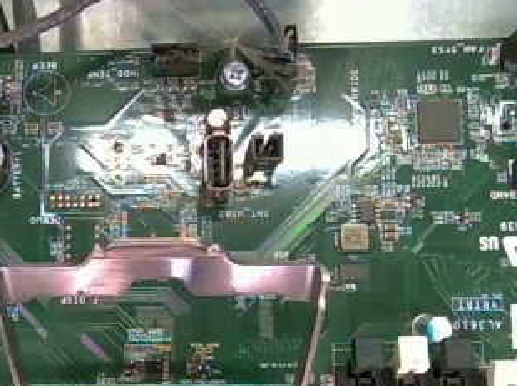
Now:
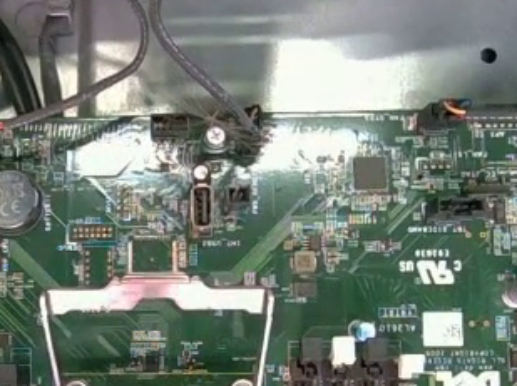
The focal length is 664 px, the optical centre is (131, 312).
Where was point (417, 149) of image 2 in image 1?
[501, 90]
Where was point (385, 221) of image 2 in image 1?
[460, 184]
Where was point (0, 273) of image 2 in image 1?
out of view
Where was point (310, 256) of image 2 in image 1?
[361, 230]
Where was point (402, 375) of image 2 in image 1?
out of view
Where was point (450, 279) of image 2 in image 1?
out of view
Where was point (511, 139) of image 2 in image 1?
out of view
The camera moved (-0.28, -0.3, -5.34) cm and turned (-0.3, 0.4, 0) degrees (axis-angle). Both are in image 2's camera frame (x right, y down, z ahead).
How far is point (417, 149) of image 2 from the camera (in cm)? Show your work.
Same point in image 1: (501, 90)
Lens distortion: small
With the camera's turn undone = (501, 90) rotated by (0.3, -0.4, 0) degrees = (496, 87)
Parallax in x = 496 - 417 = 79 px
Pixels from centre = 496 - 131 = 365 px
Depth = (focal length * move right - pixels from centre * move ahead) / parallax = (664 * (-0.28) - 365 * (-5.34)) / 79 = (-185.92 - (-1949.1)) / 79 = 1763.18 / 79 = 22.3 cm
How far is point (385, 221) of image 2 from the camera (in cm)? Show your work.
Same point in image 1: (460, 184)
Lens distortion: small
With the camera's turn undone = (460, 184) rotated by (0.3, -0.4, 0) degrees = (455, 181)
Parallax in x = 455 - 385 = 70 px
Pixels from centre = 455 - 131 = 324 px
Depth = (focal length * move right - pixels from centre * move ahead) / parallax = (664 * (-0.28) - 324 * (-5.34)) / 70 = (-185.92 - (-1730.16)) / 70 = 1544.24 / 70 = 22.1 cm
